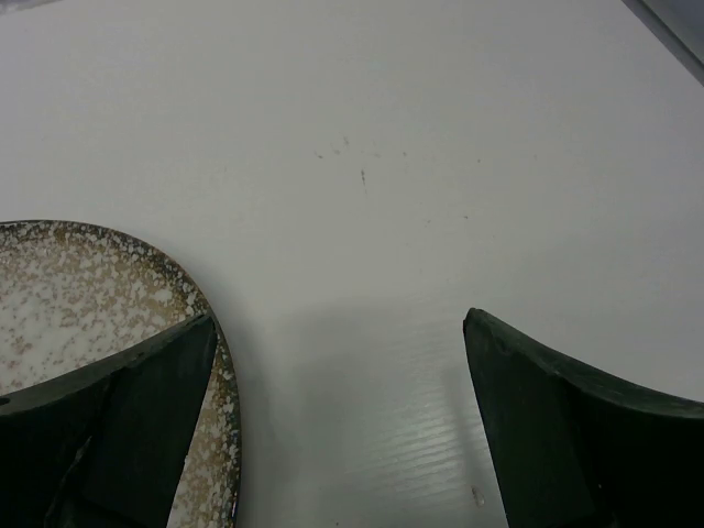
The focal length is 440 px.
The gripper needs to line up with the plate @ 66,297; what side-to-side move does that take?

For the plate @ 66,297: 14.2 centimetres left.

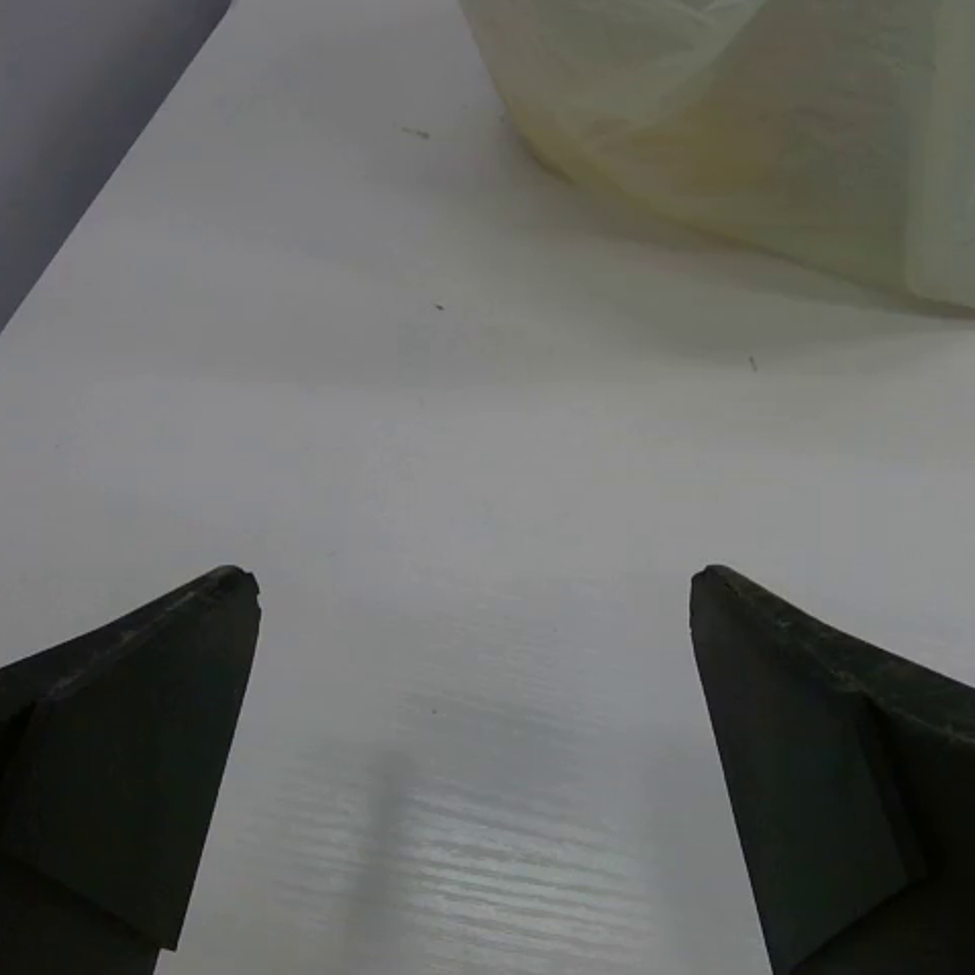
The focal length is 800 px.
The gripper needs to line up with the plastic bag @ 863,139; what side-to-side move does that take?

For the plastic bag @ 863,139: 11.8 centimetres right.

